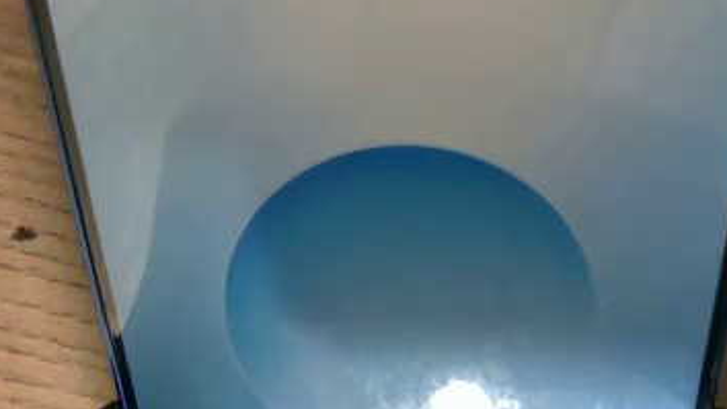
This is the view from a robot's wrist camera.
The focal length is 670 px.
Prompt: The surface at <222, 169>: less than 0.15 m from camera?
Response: Yes

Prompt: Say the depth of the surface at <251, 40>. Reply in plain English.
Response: Estimated at 0.067 m.

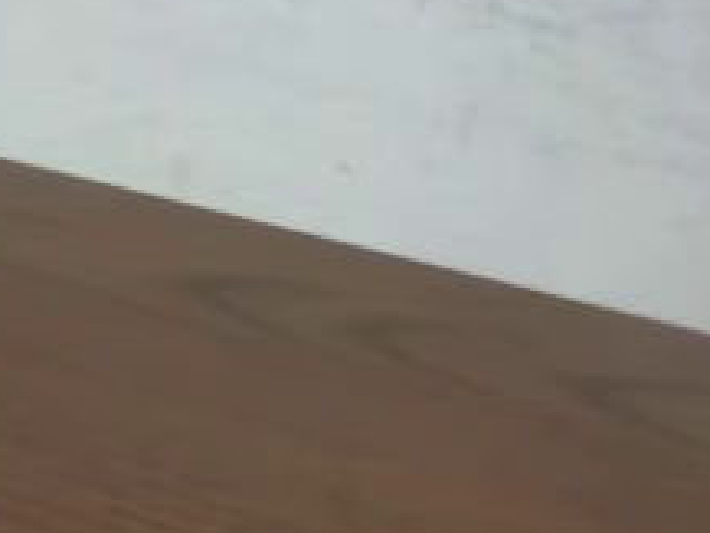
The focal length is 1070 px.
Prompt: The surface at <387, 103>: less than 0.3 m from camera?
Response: No

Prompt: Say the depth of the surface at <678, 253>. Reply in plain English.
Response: Estimated at 0.653 m.

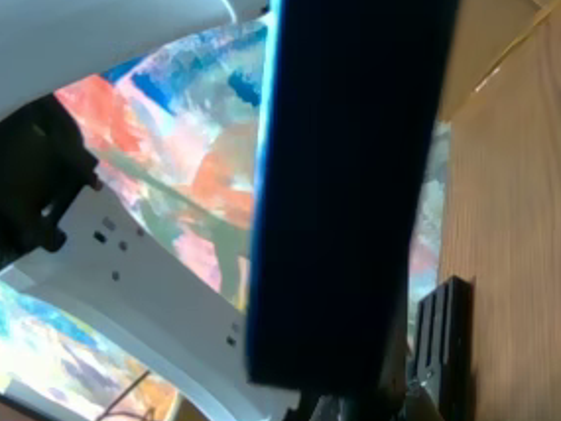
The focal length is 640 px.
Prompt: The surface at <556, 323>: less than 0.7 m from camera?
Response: Yes

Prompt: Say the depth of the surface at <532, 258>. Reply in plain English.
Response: Estimated at 0.544 m.

